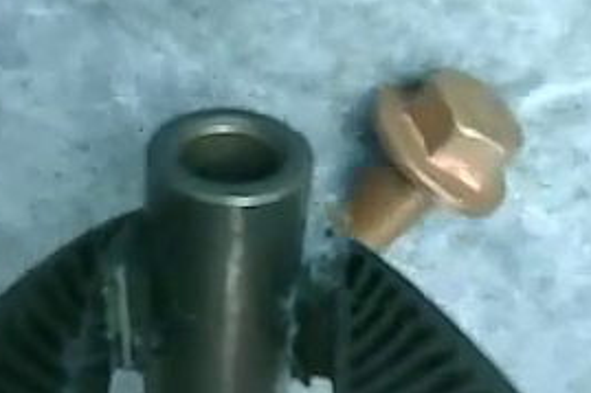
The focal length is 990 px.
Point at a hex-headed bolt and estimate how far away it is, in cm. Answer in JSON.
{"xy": [451, 137], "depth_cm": 11.7}
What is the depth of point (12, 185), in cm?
14.1
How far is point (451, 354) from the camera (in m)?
0.098
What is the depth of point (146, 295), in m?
0.112
